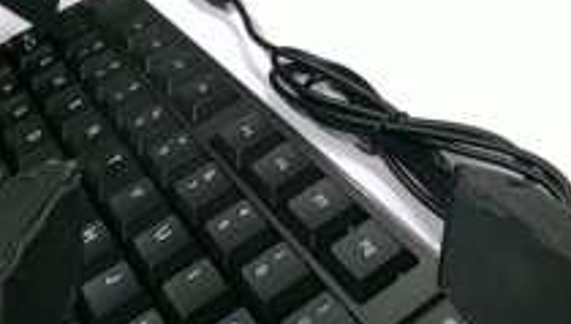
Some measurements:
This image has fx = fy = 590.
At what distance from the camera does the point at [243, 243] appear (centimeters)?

From the viewpoint of this photo, the point at [243, 243] is 16.1 cm away.

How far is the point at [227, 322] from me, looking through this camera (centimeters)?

Seen from the camera, the point at [227, 322] lies at a depth of 14.6 cm.

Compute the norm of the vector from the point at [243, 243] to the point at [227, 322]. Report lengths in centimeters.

The point at [227, 322] lies at a distance from the point at [243, 243] of about 2.3 cm.

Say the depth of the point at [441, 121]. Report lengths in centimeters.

The z-distance from the camera to the point at [441, 121] is 19.6 cm.

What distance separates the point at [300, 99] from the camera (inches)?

From the lens, the point at [300, 99] is about 8.6 in away.

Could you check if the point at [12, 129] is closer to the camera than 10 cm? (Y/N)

N

